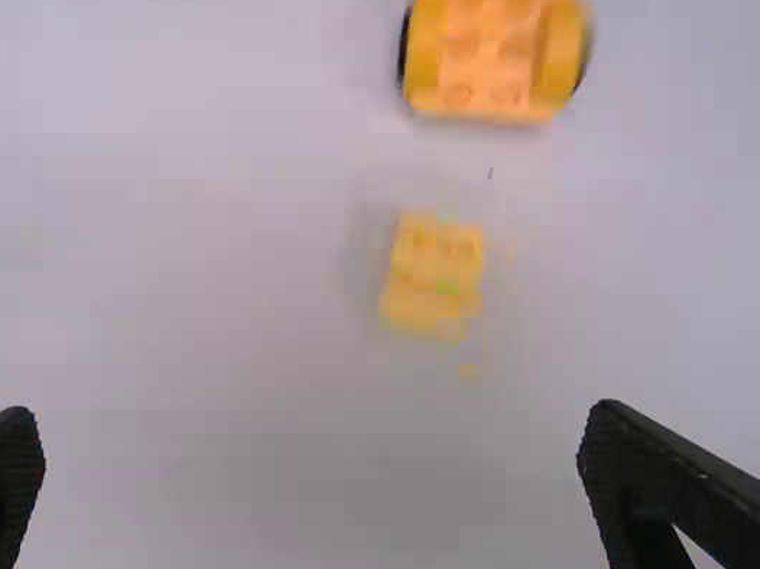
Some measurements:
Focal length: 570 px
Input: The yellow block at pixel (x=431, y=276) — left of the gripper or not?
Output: nope
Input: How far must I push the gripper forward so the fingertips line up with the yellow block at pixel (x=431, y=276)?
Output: 10.9 centimeters
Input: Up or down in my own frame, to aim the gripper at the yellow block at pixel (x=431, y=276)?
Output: down
